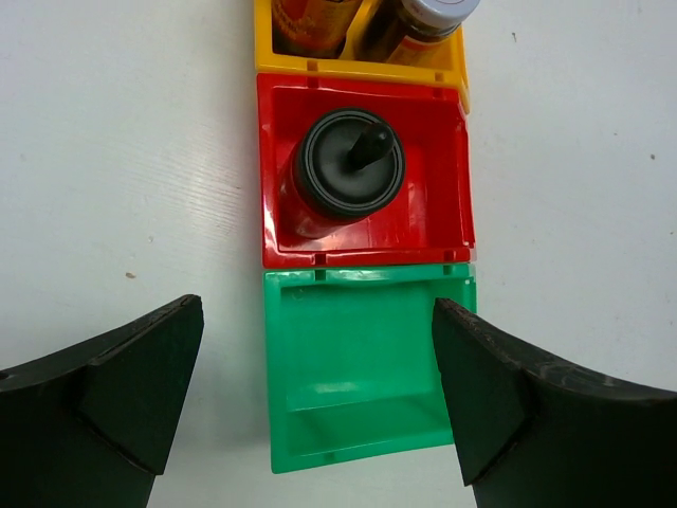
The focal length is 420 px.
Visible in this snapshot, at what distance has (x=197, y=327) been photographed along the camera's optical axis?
14.6 centimetres

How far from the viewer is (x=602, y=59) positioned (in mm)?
430

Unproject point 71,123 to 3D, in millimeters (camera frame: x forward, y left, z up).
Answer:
(290, 183, 95)

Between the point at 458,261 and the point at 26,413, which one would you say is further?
the point at 458,261

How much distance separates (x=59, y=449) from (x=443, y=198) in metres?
0.315

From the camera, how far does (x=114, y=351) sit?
0.303 ft

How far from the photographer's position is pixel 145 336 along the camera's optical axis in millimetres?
106

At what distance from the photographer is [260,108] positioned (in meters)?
0.251

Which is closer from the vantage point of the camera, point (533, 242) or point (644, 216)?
point (533, 242)

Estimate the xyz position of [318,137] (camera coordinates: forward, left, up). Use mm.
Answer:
(224, 6, 65)

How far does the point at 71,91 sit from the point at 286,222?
18.0 centimetres

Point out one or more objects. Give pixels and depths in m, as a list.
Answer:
- red bin [439,213]: 0.346 m
- green bin [361,360]: 0.341 m
- yellow bin [361,72]: 0.265 m

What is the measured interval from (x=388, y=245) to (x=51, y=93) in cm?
27.3

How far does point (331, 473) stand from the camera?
0.332 metres

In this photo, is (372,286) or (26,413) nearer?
(26,413)

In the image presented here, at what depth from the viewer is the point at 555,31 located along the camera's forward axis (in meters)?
0.414

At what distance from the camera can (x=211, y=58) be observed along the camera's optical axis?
1.045 feet

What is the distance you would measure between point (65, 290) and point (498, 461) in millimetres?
295
